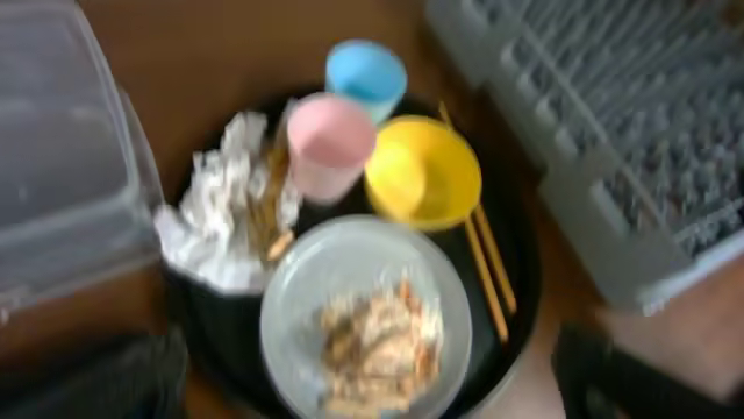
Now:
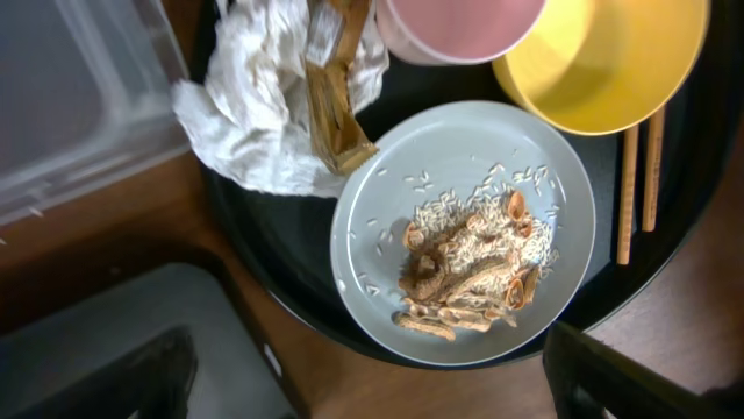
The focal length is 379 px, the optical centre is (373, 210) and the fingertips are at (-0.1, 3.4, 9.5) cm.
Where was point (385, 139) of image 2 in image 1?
[301, 245]
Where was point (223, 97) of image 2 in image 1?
[190, 212]
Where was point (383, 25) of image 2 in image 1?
[297, 178]
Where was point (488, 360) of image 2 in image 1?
out of view
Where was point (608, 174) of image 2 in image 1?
[469, 272]
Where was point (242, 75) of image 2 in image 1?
[206, 198]
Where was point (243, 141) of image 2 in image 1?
[199, 243]
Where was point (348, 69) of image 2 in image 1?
[275, 202]
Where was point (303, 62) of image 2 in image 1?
[246, 195]
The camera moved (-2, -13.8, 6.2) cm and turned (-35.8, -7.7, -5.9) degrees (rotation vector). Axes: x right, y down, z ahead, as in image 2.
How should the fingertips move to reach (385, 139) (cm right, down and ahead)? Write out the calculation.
In image 1: (301, 245)
Lens distortion: small
Without the rotation = (301, 245) rotated by (35.8, 7.7, 5.9) degrees = (357, -18)
Shift in y = -18 − 139 = -157 px
Pixels from centre = -18 − 210 = -228 px
Depth = (focal length × move down − pixels from centre × move ahead) / shift = (379 × (-13.8) − (-228) × 6.2) / (-157) = (-5230.2 − (-1413.6)) / (-157) = -3816.6 / (-157) = 24.3 cm
Right of the camera = (x − centre x) × depth / focal length = (385 − 373) × 24.3 / 379 = 0.8 cm
Down from the camera = (y − centre y) × depth / focal length = (139 − 210) × 24.3 / 379 = -4.6 cm
Offset = (right, down, depth) − fingertips = (0.8, -4.6, 24.3) − (-0.1, 3.4, 9.5) = (0.9, -8.0, 14.8) cm
Between the fingers? no
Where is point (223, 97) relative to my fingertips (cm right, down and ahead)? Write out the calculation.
In image 1: (190, 212)
Lens distortion: small
Without the rotation = (190, 212) rotated by (35.8, 7.7, 5.9) degrees = (230, -74)
Shift in y = -74 − 97 = -171 px
Pixels from centre = -74 − 210 = -284 px
Depth = (focal length × move down − pixels from centre × move ahead) / shift = (379 × (-13.8) − (-284) × 6.2) / (-171) = (-5230.2 − (-1760.8)) / (-171) = -3469.4 / (-171) = 20.3 cm
Right of the camera = (x − centre x) × depth / focal length = (223 − 373) × 20.3 / 379 = -8.0 cm
Down from the camera = (y − centre y) × depth / focal length = (97 − 210) × 20.3 / 379 = -6.1 cm
Offset = (right, down, depth) − fingertips = (-8.0, -6.1, 20.3) − (-0.1, 3.4, 9.5) = (-7.9, -9.5, 10.8) cm
Between the fingers? no
